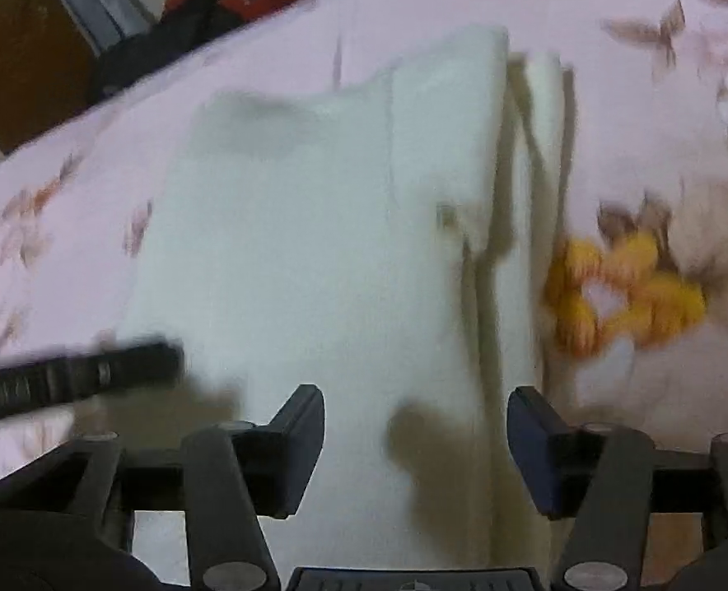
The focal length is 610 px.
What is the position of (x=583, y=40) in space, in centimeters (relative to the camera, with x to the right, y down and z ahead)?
(12.1, -14.1, 30.5)

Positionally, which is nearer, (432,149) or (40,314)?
(432,149)

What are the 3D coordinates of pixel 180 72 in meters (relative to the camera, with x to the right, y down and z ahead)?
(-0.191, -0.225, 0.580)

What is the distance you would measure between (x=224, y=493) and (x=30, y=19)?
2.544 meters

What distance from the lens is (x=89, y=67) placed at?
6.933 ft

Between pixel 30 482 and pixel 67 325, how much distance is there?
1.099 feet

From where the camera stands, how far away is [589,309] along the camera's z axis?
0.212m

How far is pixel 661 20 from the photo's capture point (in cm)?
28.4

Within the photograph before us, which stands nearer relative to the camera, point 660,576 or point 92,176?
point 660,576

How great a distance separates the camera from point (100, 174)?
50.2 cm

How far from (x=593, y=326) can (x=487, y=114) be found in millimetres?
94

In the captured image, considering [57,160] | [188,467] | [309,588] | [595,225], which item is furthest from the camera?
[57,160]

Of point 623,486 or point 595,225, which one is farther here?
point 595,225

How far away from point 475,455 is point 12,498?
0.112 meters

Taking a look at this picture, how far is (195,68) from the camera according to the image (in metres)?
0.563

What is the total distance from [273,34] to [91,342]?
0.316 m

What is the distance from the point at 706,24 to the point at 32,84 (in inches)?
102.30

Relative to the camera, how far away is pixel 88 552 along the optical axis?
2.39 inches

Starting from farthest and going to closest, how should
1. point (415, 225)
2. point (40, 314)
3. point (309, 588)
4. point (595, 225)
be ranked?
point (40, 314)
point (595, 225)
point (415, 225)
point (309, 588)

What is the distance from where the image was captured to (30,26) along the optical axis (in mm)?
1999

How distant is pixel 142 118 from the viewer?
20.95 inches

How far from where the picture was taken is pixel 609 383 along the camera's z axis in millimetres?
191

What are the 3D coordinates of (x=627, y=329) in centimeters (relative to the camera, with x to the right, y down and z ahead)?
(9.1, 1.3, 19.9)
